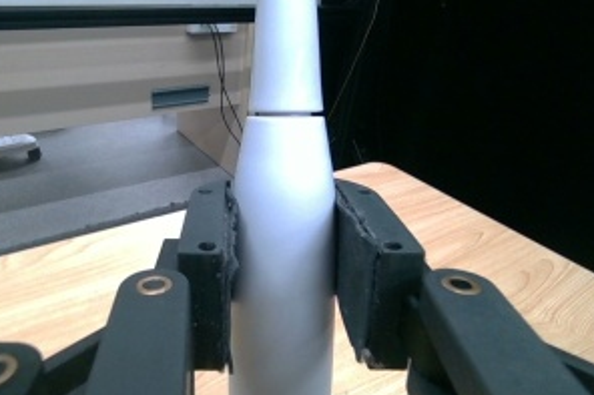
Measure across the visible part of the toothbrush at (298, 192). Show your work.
Real size ≈ 2.1 cm
Opposite edges: (233, 192), (334, 193)
Size in pixels = √((334 − 233)² + (193 − 192)²) = 101 px
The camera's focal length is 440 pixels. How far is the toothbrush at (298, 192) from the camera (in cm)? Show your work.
Depth = focal length × real size ÷ size in pixels = 440 × 2.1 ÷ 101 = 9.1 cm
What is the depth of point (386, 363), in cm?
7.9
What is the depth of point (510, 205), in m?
1.108
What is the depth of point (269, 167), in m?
0.090
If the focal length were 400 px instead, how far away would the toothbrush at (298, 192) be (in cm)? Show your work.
Depth = focal length × real size ÷ size in pixels = 400 × 2.1 ÷ 101 = 8.3 cm
